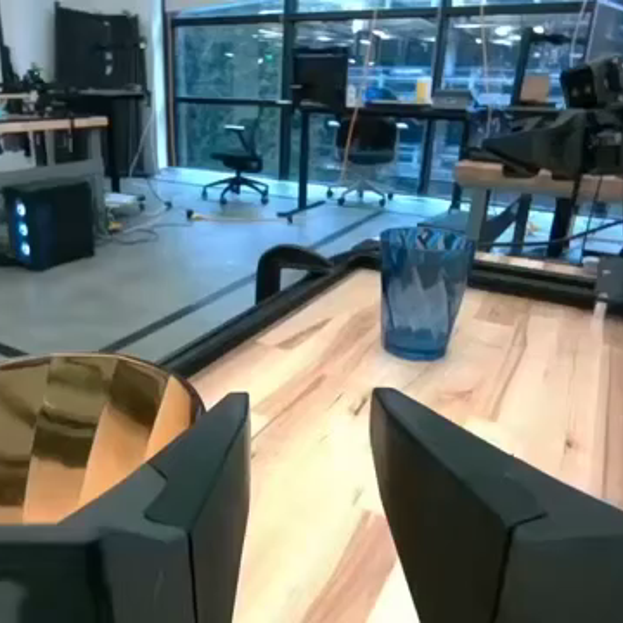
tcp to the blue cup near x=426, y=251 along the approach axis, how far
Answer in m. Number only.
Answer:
0.391
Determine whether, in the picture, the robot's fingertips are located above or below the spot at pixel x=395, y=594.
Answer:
above
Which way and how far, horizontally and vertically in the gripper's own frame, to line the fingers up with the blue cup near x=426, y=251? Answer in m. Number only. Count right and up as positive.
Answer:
(0.139, -0.060)
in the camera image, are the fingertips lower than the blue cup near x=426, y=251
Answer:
yes
